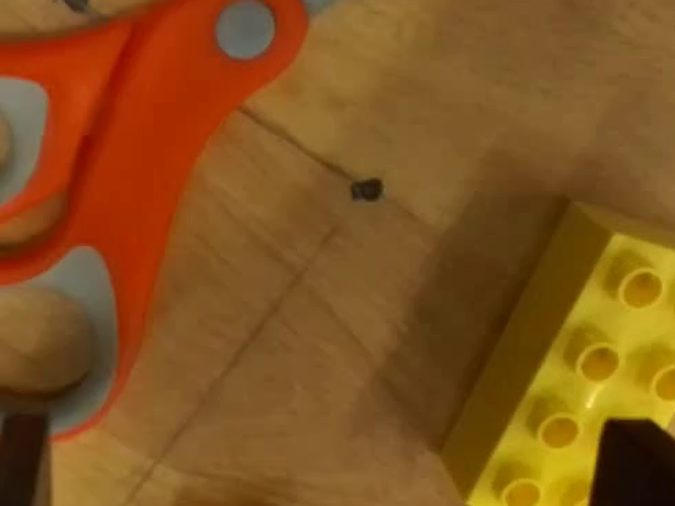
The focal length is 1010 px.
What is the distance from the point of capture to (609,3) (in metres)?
0.206

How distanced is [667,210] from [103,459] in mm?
129

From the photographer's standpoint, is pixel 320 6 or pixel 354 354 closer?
pixel 320 6

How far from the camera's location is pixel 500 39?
20.4cm

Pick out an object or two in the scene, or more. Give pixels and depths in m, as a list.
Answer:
- larger studded yellow block (583, 368): 0.208 m

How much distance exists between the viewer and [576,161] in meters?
0.217

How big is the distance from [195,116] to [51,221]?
37 mm

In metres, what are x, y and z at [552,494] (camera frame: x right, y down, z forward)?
(0.044, 0.051, 0.223)

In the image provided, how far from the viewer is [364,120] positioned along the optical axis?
0.204 meters

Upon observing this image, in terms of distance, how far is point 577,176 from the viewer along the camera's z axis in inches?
8.60

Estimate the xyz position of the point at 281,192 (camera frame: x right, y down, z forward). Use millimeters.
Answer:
(-12, -12, 206)

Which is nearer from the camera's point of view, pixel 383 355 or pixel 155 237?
pixel 155 237

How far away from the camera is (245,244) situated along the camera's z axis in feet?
0.682

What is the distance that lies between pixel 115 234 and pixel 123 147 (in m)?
0.017

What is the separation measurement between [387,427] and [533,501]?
0.111 feet

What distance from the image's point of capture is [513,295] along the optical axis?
226 millimetres

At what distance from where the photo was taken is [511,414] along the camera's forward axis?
0.705 ft

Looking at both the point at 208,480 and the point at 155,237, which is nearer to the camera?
the point at 155,237
